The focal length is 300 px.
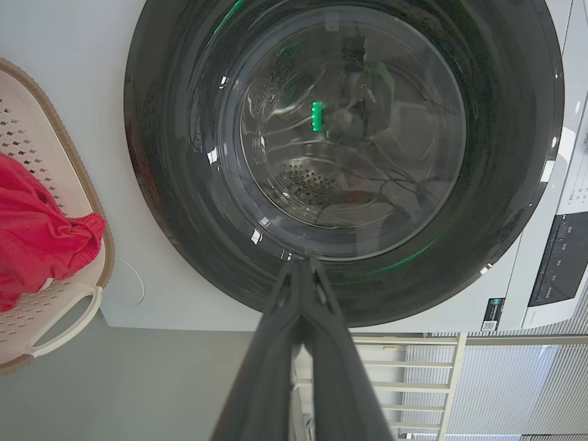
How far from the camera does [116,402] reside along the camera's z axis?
57.3 cm

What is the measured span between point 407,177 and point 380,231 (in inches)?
2.99

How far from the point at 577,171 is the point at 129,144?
1.645ft

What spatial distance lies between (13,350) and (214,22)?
380 millimetres

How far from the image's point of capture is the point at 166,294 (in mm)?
481

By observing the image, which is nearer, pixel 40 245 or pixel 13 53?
pixel 40 245

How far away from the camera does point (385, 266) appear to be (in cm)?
37.3

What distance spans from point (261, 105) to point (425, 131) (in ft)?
0.619

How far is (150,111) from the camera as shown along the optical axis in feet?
1.036

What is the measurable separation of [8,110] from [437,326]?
1.971ft

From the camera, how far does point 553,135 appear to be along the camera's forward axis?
260mm

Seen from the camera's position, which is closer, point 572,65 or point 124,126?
point 572,65

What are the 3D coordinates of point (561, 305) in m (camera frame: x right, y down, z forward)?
(0.381, 0.122, 0.398)

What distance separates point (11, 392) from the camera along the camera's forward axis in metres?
0.392

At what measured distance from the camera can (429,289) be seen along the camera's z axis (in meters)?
0.362

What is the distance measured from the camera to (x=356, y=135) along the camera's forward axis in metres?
0.345

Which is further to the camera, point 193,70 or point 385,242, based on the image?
point 385,242

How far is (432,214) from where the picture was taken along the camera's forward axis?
1.136 ft

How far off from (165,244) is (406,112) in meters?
0.360

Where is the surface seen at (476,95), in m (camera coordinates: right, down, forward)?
(0.181, -0.124, 0.281)

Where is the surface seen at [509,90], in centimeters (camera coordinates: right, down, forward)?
(20.2, -12.2, 26.3)
